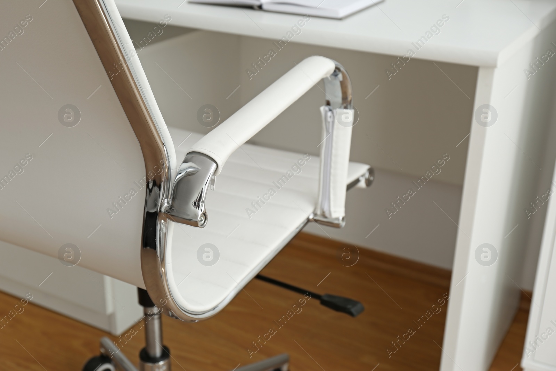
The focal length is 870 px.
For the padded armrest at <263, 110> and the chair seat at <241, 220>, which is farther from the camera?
Farther: the chair seat

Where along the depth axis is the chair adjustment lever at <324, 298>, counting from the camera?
About 166 cm from the camera.

